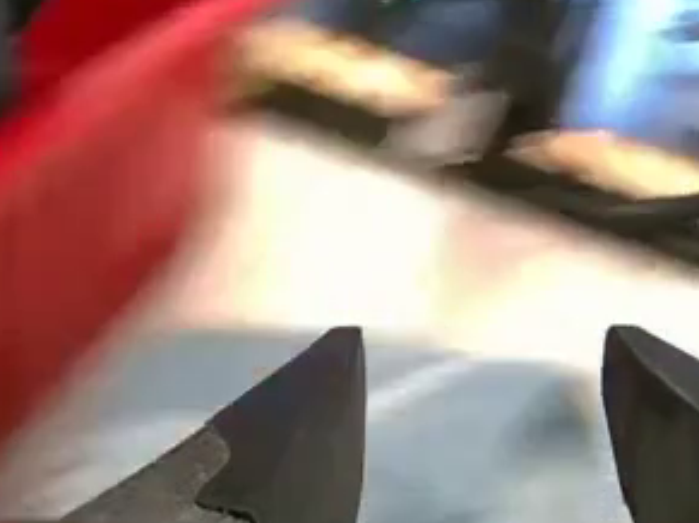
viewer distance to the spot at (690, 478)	77mm
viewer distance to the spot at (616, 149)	752mm
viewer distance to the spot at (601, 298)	620mm
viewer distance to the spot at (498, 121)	678mm
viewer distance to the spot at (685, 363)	89mm
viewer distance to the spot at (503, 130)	679mm
